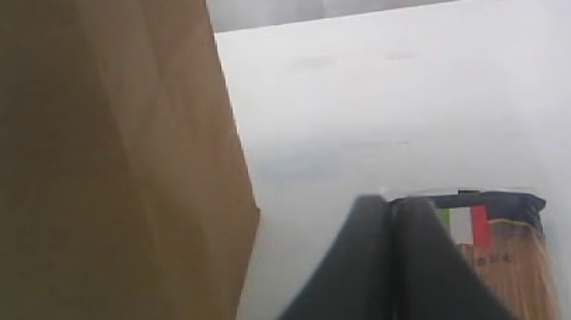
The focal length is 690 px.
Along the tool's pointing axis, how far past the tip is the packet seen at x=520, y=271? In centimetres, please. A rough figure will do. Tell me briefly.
Roughly 19 centimetres.
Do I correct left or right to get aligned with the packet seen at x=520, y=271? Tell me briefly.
Pretty sure it's right.
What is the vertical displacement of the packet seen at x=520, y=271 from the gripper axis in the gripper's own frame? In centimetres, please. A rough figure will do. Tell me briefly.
It's 14 centimetres down.
